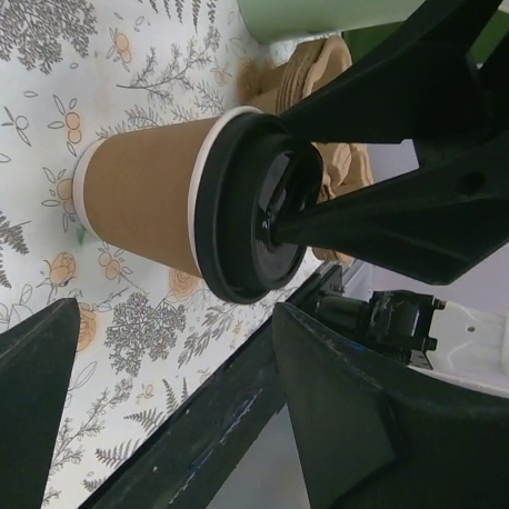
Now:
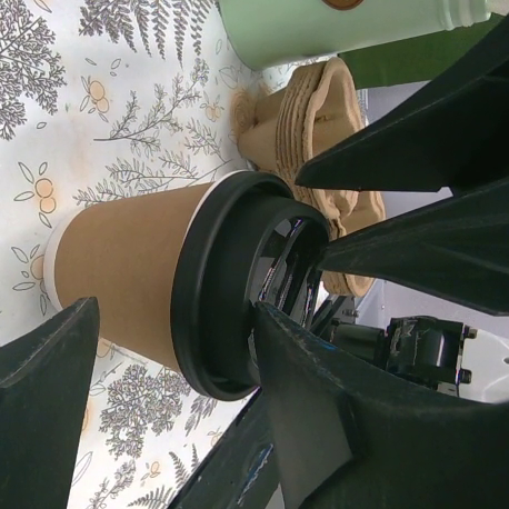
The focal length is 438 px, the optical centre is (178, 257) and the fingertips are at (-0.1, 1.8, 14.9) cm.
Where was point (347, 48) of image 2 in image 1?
[346, 26]
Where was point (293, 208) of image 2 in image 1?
[290, 142]
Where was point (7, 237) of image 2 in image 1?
[40, 157]
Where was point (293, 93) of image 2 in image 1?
[295, 64]
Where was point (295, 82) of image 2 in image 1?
[297, 55]
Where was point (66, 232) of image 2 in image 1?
[89, 160]
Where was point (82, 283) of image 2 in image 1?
[106, 205]
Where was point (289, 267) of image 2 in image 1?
[288, 193]
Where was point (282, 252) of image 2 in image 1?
[282, 180]
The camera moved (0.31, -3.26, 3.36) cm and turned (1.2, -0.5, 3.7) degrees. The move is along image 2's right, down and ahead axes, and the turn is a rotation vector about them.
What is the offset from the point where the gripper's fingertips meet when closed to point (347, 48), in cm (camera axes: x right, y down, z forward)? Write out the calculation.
In image 1: (346, 26)
Lens distortion: small
With the camera's turn undone = (346, 26) rotated by (-1.2, 0.5, -3.7) degrees = (334, 27)
Shift in y = 27 - 48 = -21 px
Pixels from centre = 27 - 257 = -230 px
Depth = (focal length * move down - pixels from centre * move ahead) / shift = (438 * (-3.26) - (-230) * 3.36) / (-21) = (-1427.88 - (-772.8)) / (-21) = -655.08 / (-21) = 31.2 cm
Right of the camera: about 12.3 cm
Down from the camera: about -15.1 cm
From the fingertips = (right, down, depth) - fingertips = (12.3, -15.1, 31.2) - (-0.1, 1.8, 14.9) = (12.4, -16.9, 16.3) cm
Is that point where the fingertips would close? no
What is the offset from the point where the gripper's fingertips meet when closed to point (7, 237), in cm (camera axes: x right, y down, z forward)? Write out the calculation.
In image 1: (40, 157)
Lens distortion: small
With the camera's turn undone = (40, 157) rotated by (-1.2, 0.5, -3.7) degrees = (39, 176)
Shift in y = 176 - 237 = -61 px
Pixels from centre = 176 - 257 = -81 px
Depth = (focal length * move down - pixels from centre * move ahead) / shift = (438 * (-3.26) - (-81) * 3.36) / (-61) = (-1427.88 - (-272.16)) / (-61) = -1155.72 / (-61) = 18.9 cm
Right of the camera = (x - centre x) * depth / focal length = (7 - 178) * 18.9 / 438 = -7.4 cm
Down from the camera = (y - centre y) * depth / focal length = (237 - 257) * 18.9 / 438 = -0.9 cm
From the fingertips = (right, down, depth) - fingertips = (-7.4, -0.9, 18.9) - (-0.1, 1.8, 14.9) = (-7.3, -2.7, 4.0) cm
Is that point where the fingertips would close? no
